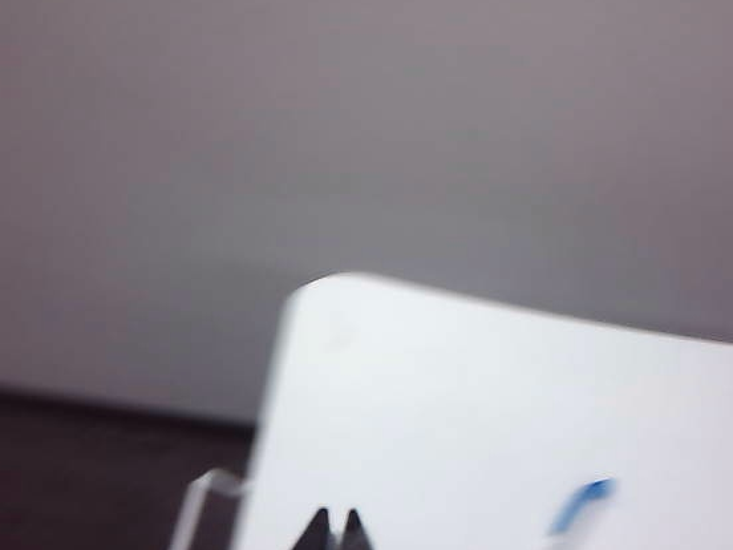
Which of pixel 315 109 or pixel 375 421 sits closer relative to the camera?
pixel 375 421

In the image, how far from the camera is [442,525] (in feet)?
1.05

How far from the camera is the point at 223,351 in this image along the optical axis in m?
1.04

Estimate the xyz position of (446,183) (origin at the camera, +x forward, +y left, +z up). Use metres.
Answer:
(0.805, -0.108, 0.122)

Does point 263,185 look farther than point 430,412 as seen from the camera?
Yes

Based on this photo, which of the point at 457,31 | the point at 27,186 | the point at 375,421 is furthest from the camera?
the point at 27,186

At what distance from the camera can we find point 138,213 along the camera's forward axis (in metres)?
0.90

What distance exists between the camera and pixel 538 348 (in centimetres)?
44.8

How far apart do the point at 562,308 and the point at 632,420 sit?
1.727 feet

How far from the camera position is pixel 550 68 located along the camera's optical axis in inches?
27.70

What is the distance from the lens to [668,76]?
69.4 cm

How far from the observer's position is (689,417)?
40.5 cm

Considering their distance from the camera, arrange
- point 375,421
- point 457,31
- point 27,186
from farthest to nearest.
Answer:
1. point 27,186
2. point 457,31
3. point 375,421

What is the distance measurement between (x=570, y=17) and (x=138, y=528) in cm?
102.2

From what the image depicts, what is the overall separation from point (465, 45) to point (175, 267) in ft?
1.77

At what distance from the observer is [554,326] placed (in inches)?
18.59

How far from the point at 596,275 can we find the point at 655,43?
0.32 meters

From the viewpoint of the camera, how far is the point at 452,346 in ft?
1.44

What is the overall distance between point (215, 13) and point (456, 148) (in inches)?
12.81

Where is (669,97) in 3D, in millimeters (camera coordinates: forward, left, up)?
(706, -358, 209)

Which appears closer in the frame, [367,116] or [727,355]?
[727,355]

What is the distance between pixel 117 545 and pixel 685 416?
3.127ft

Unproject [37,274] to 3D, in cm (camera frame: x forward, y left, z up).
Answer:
(99.0, 52.2, 0.0)
